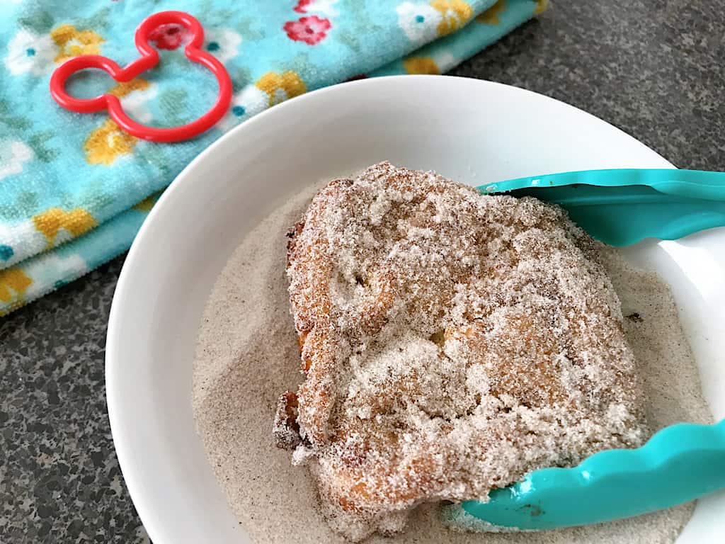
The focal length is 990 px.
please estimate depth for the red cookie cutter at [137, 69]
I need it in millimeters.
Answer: approx. 408 mm
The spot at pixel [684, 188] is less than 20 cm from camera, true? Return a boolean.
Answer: false
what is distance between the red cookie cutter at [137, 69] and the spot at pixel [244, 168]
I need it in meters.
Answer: approx. 0.078 m
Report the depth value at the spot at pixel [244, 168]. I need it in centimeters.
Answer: approx. 36.7 cm
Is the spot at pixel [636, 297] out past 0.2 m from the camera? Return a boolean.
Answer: true
